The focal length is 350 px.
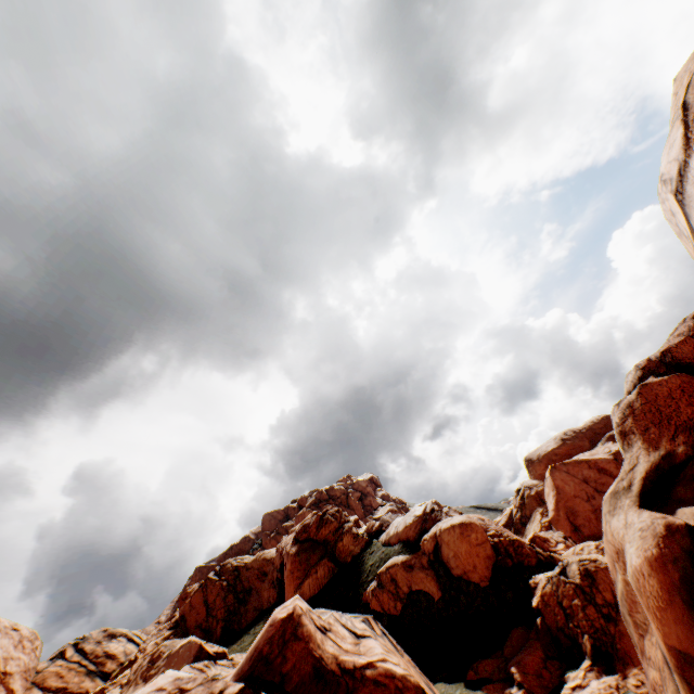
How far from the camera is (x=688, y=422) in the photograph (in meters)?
11.5

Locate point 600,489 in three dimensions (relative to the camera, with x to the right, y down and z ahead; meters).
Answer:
(39.06, 22.00, 53.53)

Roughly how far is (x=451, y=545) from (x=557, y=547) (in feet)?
65.3

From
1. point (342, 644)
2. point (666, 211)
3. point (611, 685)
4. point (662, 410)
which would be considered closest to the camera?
point (666, 211)

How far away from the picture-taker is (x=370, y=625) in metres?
17.7

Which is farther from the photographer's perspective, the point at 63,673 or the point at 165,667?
the point at 63,673

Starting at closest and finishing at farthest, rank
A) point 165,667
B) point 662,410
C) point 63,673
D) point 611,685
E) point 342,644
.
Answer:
point 662,410, point 342,644, point 611,685, point 165,667, point 63,673

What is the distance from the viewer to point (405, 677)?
12891mm

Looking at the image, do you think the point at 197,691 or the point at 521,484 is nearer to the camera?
the point at 197,691

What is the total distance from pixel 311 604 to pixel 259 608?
17073 millimetres

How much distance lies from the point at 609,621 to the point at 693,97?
26.8 meters

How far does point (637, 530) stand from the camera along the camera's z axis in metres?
8.52

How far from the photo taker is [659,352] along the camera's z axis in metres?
14.5

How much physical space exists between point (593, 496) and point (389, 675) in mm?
54691

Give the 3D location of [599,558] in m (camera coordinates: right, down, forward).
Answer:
(17.05, 14.34, 23.47)

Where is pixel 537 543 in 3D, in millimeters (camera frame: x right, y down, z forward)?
(22794, 23574, 41562)

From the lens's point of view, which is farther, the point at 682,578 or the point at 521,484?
the point at 521,484

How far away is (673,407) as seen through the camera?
12.2 metres

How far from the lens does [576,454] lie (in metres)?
66.2

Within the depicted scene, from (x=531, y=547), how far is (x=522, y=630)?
23.9 feet

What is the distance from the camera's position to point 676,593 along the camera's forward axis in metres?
6.97

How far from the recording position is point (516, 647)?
23.4 m

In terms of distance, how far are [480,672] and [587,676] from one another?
6.91 metres
